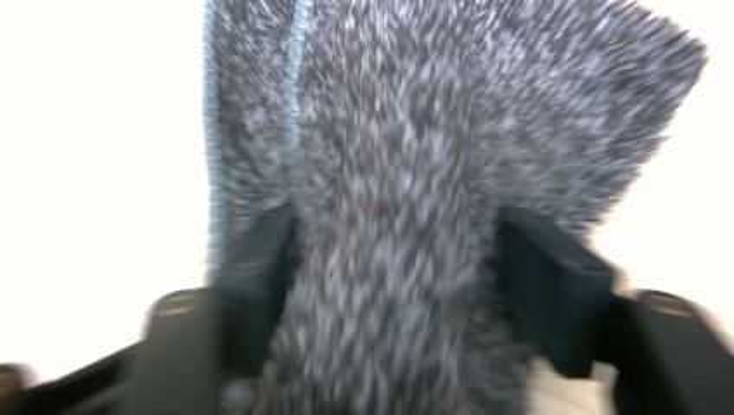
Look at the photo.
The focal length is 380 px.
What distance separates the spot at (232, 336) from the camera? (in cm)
6.7
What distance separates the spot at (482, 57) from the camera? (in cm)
10.1
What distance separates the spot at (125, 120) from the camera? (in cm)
11.9
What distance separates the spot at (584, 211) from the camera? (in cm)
9.5
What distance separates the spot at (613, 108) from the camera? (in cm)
9.4
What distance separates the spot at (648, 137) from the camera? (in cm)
9.2
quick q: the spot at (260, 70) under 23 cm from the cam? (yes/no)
Yes.
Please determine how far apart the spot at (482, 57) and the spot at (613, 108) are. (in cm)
3.5
